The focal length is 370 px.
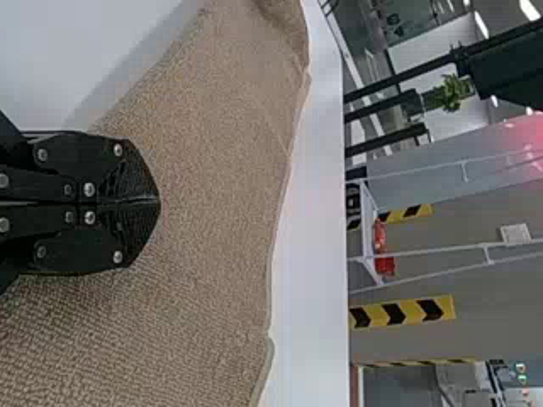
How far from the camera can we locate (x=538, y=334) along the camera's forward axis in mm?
1977

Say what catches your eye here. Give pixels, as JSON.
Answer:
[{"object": "towel", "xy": [209, 170]}]

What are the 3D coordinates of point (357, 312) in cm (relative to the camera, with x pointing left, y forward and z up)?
(-48.7, 208.6, -62.2)

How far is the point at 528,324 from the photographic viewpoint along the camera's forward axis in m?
1.893

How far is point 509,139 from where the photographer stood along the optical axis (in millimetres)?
2229

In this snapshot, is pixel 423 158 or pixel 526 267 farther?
pixel 423 158

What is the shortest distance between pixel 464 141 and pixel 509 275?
101.6 centimetres

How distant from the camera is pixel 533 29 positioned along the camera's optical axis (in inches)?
66.07

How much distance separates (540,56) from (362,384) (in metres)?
2.217

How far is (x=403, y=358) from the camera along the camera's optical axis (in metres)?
2.506

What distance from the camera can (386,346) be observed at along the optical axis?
93.43 inches

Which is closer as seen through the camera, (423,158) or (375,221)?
(375,221)

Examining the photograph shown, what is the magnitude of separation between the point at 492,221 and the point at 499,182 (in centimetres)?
27.9

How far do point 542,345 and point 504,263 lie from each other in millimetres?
716

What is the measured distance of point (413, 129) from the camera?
204.4cm

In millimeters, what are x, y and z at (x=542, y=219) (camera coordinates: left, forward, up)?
(-1372, 1831, -82)

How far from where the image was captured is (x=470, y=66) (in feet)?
5.918
